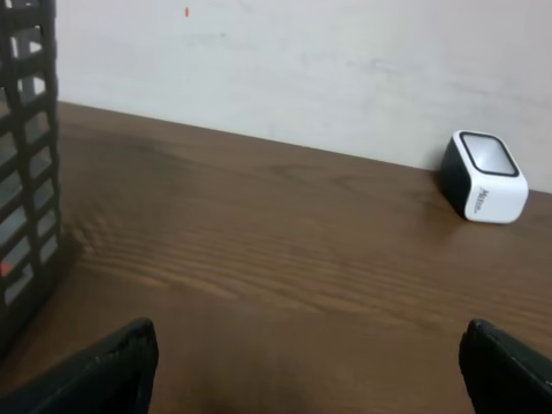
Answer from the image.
[request] the depth at the surface at (372, 270)?
[reply] The camera is 0.371m from the surface at (372, 270).
[request] What's farther from the viewpoint: the surface at (237, 124) or the surface at (122, 255)?
[reply] It would be the surface at (237, 124).
[request] Is the camera more than 0.2m away from the surface at (358, 368)? True or false?
[reply] True.
[request] I need to know which is nearer the camera, the surface at (235, 194) or the surface at (159, 147).
[reply] Pretty sure it's the surface at (235, 194).
[request] In this picture, how far from the camera is the surface at (541, 83)?
[reply] 0.513m, roughly.
